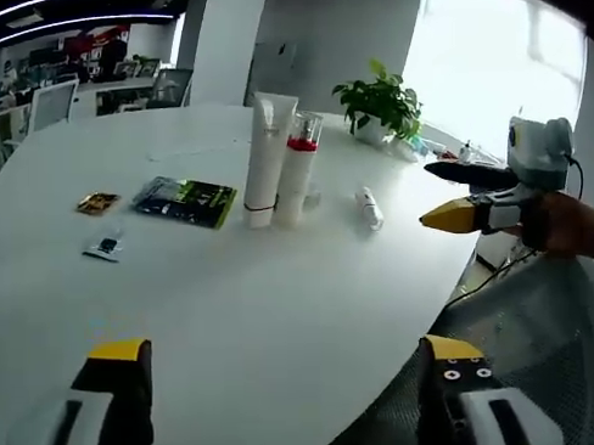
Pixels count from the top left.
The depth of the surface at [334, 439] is 15.1 centimeters.
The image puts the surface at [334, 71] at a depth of 258.9 centimeters.
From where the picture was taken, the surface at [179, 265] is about 27.3 centimeters away.
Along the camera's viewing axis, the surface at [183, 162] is 50.1 centimeters out.
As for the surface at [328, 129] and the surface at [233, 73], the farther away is the surface at [233, 73].
